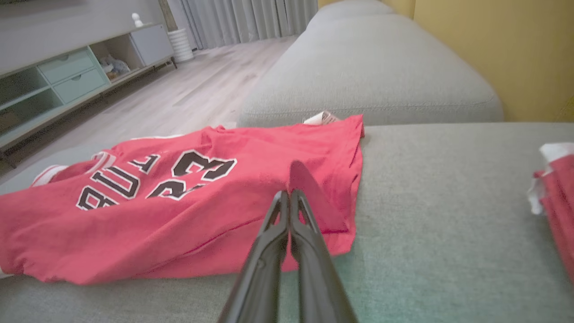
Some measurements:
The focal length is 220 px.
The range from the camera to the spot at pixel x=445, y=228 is 0.155 m.
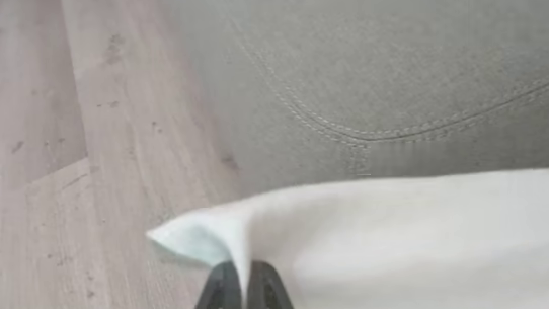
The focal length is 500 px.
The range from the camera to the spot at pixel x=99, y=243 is 0.780 m.
